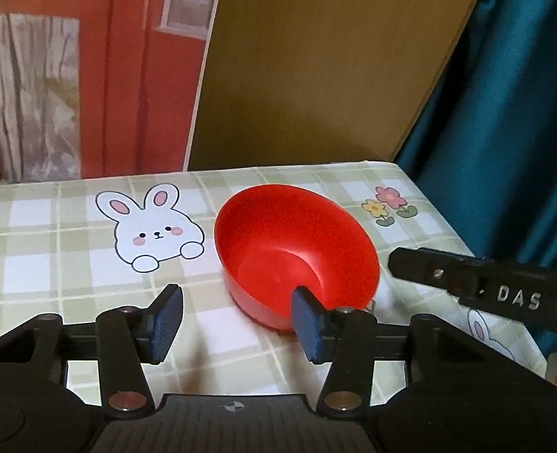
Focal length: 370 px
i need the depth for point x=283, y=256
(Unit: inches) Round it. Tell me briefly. About 10 inches.
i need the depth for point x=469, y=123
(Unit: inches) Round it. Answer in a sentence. Its depth is about 15 inches.
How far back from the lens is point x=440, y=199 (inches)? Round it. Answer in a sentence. It's roughly 18 inches from the lens.
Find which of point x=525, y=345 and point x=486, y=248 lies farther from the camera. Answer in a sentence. Point x=486, y=248 is the farther one.
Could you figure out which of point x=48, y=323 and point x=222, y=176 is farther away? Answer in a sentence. Point x=222, y=176, it's more distant.
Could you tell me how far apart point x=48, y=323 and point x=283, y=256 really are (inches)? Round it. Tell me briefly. roughly 8 inches
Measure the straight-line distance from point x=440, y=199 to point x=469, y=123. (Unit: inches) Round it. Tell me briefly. Close to 4 inches.
